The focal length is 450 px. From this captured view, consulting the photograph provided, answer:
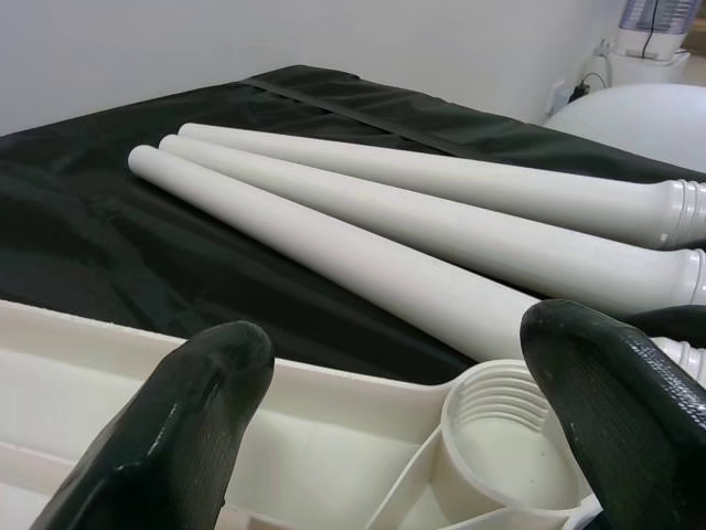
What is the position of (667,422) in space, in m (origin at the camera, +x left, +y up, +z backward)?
(-0.042, -0.021, -0.060)

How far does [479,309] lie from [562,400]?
119 mm

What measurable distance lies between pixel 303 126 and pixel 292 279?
237 mm

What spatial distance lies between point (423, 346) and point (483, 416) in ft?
0.220

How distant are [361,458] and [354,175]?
21.3 centimetres

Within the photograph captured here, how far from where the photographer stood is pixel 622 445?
0.222 ft

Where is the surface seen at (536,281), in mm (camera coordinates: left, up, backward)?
(-90, -8, -227)

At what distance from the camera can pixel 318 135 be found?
0.419 m

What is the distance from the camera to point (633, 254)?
0.214 meters

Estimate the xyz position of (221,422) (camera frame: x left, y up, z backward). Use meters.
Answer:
(0.023, -0.026, -0.074)

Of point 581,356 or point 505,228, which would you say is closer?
point 581,356

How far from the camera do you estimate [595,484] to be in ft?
0.246

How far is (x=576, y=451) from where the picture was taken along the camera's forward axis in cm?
8.1

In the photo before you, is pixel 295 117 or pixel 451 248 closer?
pixel 451 248

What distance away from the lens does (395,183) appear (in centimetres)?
30.9

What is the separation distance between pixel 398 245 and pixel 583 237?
0.307 ft

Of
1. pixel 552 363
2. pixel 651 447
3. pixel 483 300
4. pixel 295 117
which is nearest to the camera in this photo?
pixel 651 447

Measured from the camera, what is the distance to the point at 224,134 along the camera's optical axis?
0.367 metres

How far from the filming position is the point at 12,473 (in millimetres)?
154

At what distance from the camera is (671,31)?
1.074m

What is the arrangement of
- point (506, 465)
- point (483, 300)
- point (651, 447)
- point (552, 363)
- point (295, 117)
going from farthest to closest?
point (295, 117) > point (483, 300) > point (506, 465) > point (552, 363) > point (651, 447)

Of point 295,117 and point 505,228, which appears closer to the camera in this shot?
point 505,228
